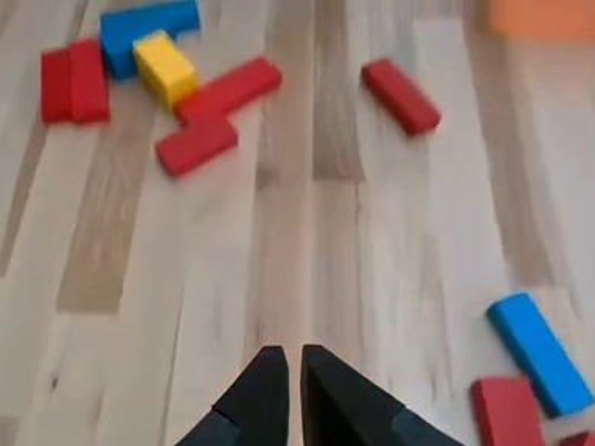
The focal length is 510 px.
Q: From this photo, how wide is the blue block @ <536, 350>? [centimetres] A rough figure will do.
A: 3 centimetres
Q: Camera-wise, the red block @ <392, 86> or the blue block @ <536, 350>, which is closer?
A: The blue block
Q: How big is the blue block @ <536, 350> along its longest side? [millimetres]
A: 76 millimetres
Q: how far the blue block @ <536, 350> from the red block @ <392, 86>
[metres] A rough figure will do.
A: 0.23 metres
